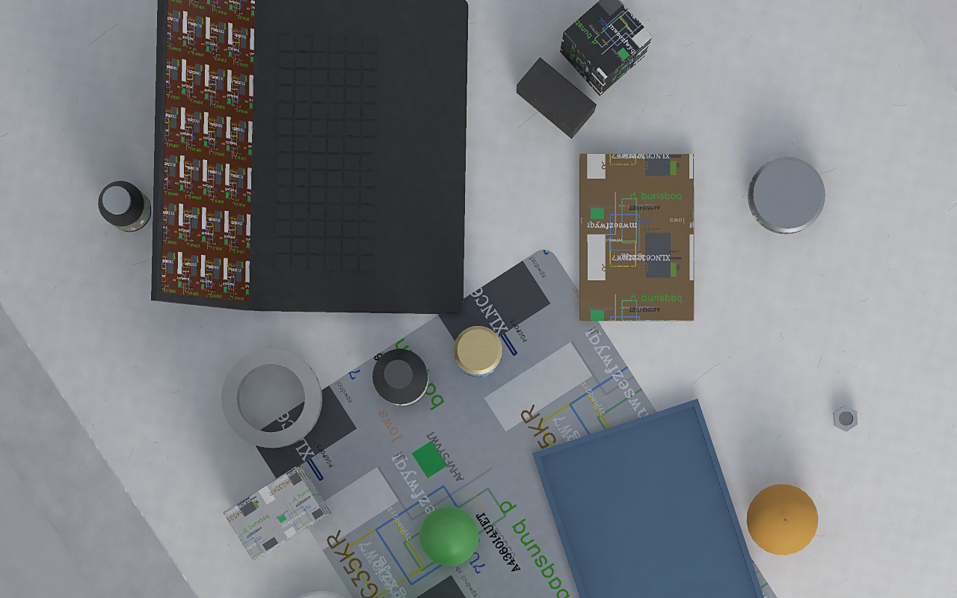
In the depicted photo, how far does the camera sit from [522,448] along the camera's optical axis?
4120 millimetres

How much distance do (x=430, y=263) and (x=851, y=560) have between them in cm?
57.9

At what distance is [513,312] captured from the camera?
4128 mm

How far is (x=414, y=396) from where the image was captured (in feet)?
13.051

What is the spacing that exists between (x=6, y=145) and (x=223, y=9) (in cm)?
30.2

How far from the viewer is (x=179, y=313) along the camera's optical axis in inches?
162.53

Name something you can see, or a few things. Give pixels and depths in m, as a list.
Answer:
- ball (448, 536): 4.048 m
- box (277, 513): 3.942 m

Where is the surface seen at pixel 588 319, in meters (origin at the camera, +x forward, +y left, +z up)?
(4.115, -0.124, -0.023)

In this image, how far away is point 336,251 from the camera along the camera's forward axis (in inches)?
162.13

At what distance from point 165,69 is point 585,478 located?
665 millimetres

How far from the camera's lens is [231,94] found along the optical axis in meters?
4.072

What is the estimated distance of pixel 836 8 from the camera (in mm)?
4145

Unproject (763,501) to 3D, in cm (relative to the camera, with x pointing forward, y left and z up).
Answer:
(405.6, -31.6, -22.5)

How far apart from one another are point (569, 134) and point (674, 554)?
486 mm

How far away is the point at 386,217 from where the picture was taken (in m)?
4.121
